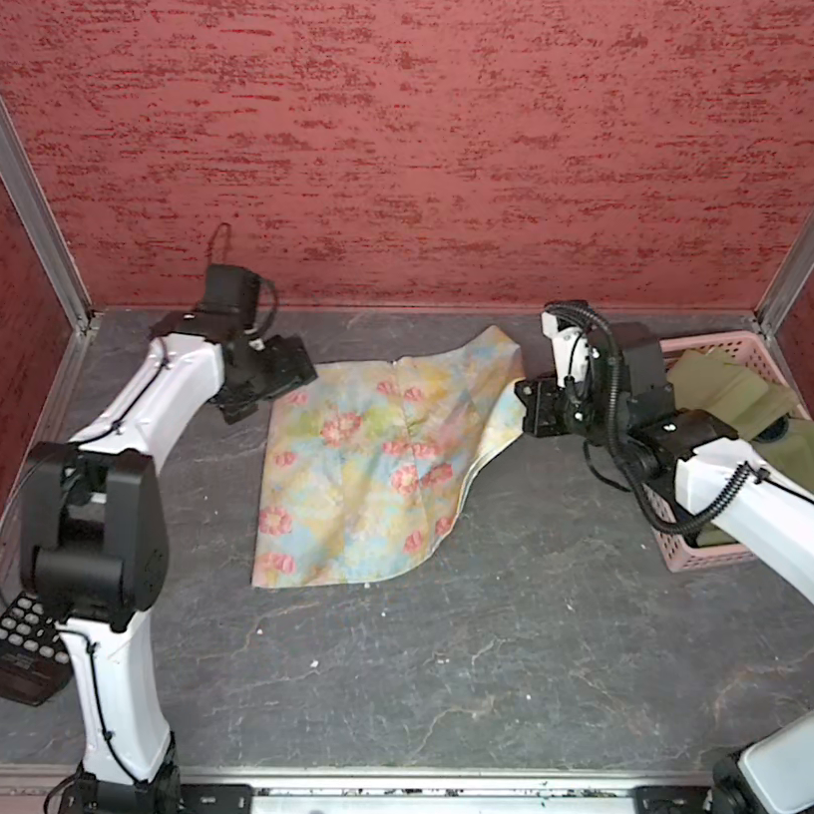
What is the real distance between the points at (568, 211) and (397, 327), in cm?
33.1
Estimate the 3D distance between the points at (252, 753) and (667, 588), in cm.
54.5
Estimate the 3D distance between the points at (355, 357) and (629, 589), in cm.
53.8
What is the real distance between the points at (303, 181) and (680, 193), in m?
0.567
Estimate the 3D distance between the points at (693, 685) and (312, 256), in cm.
81.9
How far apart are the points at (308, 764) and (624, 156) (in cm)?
89.1
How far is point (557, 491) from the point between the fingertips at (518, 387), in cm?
21.5
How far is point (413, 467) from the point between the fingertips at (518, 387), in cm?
22.1
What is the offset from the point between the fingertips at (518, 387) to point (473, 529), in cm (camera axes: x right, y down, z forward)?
-4.4, 19.4, 10.1
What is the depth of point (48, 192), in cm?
109.4
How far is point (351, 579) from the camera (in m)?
0.923
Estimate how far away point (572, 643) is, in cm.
88.5
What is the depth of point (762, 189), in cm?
109.2
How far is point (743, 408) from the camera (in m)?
0.925
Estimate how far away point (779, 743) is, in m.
0.611
